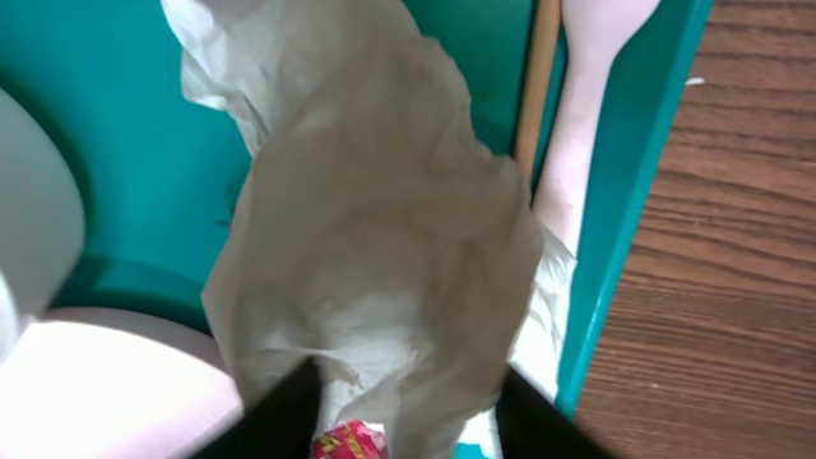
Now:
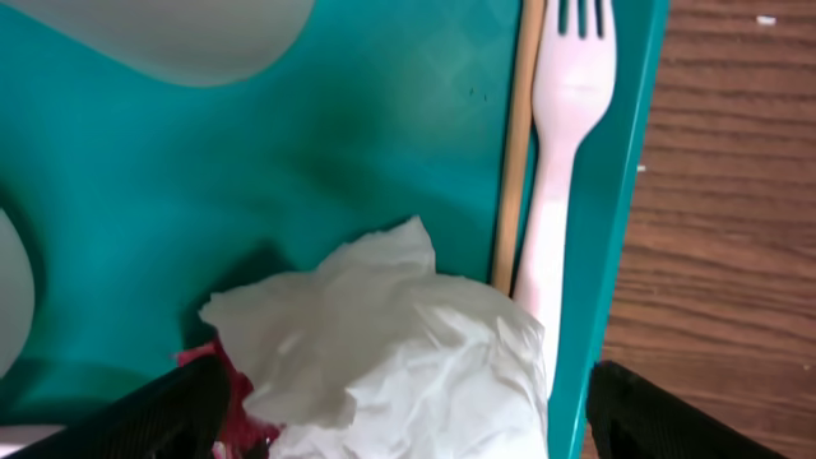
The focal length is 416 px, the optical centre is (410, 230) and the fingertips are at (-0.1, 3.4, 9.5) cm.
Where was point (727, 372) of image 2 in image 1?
[770, 311]
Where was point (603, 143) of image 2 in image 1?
[649, 46]
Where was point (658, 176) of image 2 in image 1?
[719, 90]
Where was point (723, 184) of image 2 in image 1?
[806, 100]
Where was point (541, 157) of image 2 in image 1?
[571, 63]
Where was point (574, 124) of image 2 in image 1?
[612, 25]
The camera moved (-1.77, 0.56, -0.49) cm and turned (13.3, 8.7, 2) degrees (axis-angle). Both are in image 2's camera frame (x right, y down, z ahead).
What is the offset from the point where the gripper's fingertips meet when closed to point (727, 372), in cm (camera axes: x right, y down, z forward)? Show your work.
In image 1: (770, 311)
Lens distortion: small
Without the rotation = (770, 311) rotated by (-13.3, -8.7, -2) degrees = (695, 391)
Shift in x = 695 - 727 = -32 px
Pixels from centre = 695 - 410 = 285 px
Depth = (focal length × move right - pixels from centre × move ahead) / shift = (416 × (-1.77) - 285 × (-0.49)) / (-32) = (-736.32 - (-139.65)) / (-32) = -596.67 / (-32) = 18.6 cm
Right of the camera ≈ 14.4 cm
Down from the camera ≈ 6.5 cm
Offset = (right, down, depth) - fingertips = (14.4, 6.5, 18.6) - (-0.1, 3.4, 9.5) = (14.5, 3.1, 9.1) cm
If I closed now, would that point be between the fingertips? no
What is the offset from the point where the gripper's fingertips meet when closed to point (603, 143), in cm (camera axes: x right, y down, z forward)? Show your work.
In image 1: (649, 46)
Lens distortion: small
Without the rotation = (649, 46) rotated by (-13.3, -8.7, -2) degrees = (554, 155)
Shift in x = 554 - 603 = -49 px
Pixels from centre = 554 - 410 = 144 px
Depth = (focal length × move right - pixels from centre × move ahead) / shift = (416 × (-1.77) - 144 × (-0.49)) / (-49) = (-736.32 - (-70.56)) / (-49) = -665.76 / (-49) = 13.6 cm
Right of the camera = (x - centre x) × depth / focal length = (603 - 410) × 13.6 / 416 = 6.3 cm
Down from the camera = (y - centre y) × depth / focal length = (143 - 230) × 13.6 / 416 = -2.8 cm
Offset = (right, down, depth) - fingertips = (6.3, -2.8, 13.6) - (-0.1, 3.4, 9.5) = (6.4, -6.2, 4.1) cm
If I closed now, would that point be between the fingertips? no
